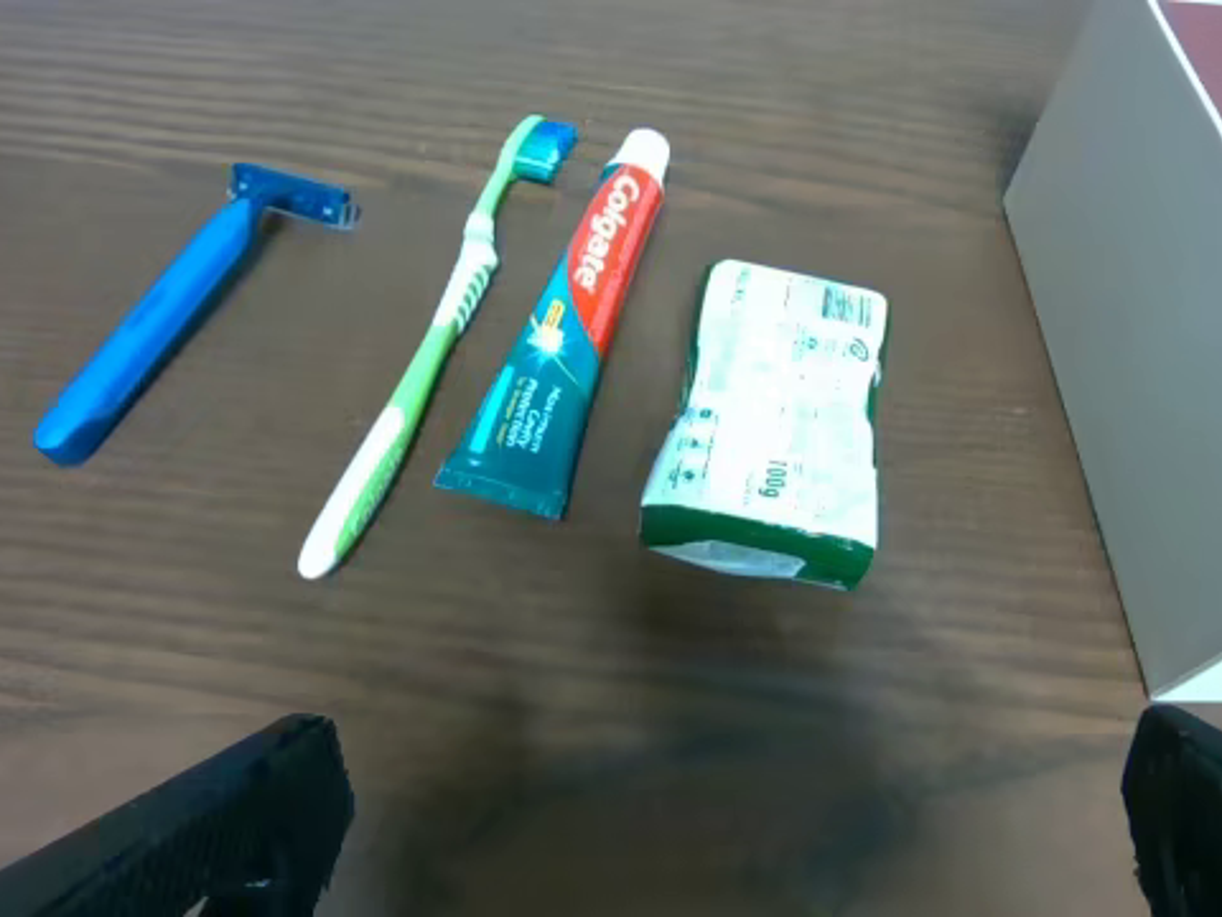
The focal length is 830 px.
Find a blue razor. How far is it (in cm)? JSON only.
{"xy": [154, 317], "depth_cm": 22.9}
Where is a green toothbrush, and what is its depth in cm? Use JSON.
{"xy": [418, 393], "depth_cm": 23.0}
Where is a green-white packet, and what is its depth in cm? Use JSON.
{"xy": [767, 421], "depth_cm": 20.7}
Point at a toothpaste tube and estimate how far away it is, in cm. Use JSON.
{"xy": [561, 334], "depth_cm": 23.5}
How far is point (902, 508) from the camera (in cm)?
23.1
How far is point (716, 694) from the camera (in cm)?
19.8
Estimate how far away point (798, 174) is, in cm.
30.7
